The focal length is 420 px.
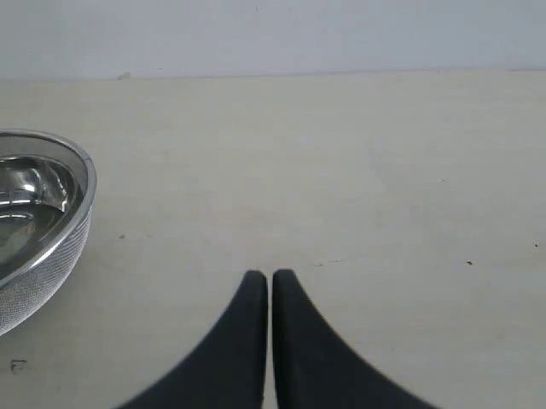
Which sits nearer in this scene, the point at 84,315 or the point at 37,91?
the point at 84,315

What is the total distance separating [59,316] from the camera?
12.28 inches

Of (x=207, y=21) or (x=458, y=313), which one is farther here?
(x=207, y=21)

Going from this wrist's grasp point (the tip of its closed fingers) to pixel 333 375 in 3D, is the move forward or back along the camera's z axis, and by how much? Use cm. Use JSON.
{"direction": "back", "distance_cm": 5.1}

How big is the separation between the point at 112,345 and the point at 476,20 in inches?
24.69

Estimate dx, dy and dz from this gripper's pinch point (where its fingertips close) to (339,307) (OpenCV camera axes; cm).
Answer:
(5.0, 5.7, 19.0)

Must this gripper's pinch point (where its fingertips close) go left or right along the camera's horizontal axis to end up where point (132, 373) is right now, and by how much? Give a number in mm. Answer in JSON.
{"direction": "left", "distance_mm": 89}

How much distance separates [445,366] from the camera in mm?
272

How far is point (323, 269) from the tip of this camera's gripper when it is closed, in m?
0.227

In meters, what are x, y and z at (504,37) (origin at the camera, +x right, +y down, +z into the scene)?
(0.346, -0.223, 0.632)

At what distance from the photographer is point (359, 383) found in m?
0.066

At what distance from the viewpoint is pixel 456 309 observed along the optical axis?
1.003 feet

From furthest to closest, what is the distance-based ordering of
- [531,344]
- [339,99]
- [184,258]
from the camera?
[339,99], [184,258], [531,344]

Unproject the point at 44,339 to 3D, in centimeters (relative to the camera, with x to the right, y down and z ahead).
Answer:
(-15.8, 10.7, 29.6)

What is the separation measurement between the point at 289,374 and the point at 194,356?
18 millimetres

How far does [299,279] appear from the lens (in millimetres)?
332

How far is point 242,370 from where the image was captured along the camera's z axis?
0.070m

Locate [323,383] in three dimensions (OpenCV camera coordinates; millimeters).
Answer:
(8, 31, 66)

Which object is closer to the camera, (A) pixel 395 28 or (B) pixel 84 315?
(B) pixel 84 315

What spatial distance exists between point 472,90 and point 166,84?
44.8cm

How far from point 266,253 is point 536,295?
20.5cm

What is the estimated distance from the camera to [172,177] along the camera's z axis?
449mm

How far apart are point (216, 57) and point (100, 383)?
49.8 centimetres

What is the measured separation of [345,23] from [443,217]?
356mm

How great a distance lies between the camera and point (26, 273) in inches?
9.96

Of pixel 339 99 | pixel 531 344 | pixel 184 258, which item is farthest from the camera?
pixel 339 99

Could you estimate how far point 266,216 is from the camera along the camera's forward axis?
1.291ft
